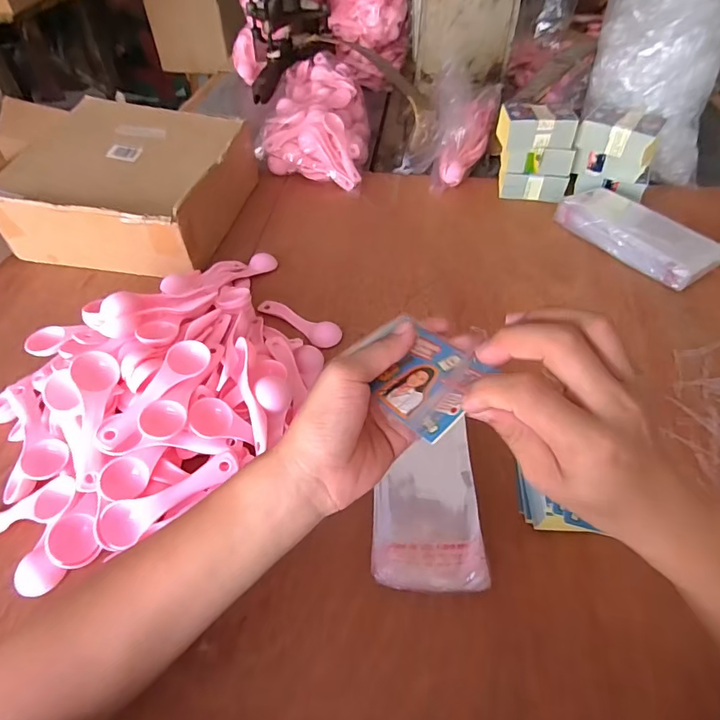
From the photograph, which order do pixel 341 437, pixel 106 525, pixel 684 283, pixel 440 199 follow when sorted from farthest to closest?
pixel 440 199 → pixel 684 283 → pixel 106 525 → pixel 341 437

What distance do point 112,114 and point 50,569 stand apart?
650mm

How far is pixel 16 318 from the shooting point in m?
0.563

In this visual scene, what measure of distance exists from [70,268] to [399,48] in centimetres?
95.8

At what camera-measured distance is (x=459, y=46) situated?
902 mm

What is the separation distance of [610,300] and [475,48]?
64.4 cm

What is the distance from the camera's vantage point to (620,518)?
23.4 centimetres

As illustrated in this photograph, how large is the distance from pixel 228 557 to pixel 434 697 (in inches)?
7.01

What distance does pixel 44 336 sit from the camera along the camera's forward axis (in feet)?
1.546

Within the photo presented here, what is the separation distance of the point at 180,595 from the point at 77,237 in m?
0.516

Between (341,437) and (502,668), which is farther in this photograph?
(502,668)

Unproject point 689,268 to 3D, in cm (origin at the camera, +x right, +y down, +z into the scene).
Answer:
(41.1, -11.5, 56.7)

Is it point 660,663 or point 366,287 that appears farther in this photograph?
point 366,287

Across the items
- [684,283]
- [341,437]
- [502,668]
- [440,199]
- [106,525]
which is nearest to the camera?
[341,437]

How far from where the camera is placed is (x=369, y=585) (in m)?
0.352

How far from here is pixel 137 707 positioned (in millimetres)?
307

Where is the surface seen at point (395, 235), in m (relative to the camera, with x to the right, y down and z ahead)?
(0.052, -0.182, 0.666)

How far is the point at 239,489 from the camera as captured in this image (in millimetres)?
268

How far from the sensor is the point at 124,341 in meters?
0.432

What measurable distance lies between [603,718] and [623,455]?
0.218 m

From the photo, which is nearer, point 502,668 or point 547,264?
point 502,668

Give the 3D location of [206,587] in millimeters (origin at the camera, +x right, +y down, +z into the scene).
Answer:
(-88, 130, 261)

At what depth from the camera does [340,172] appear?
74.6cm
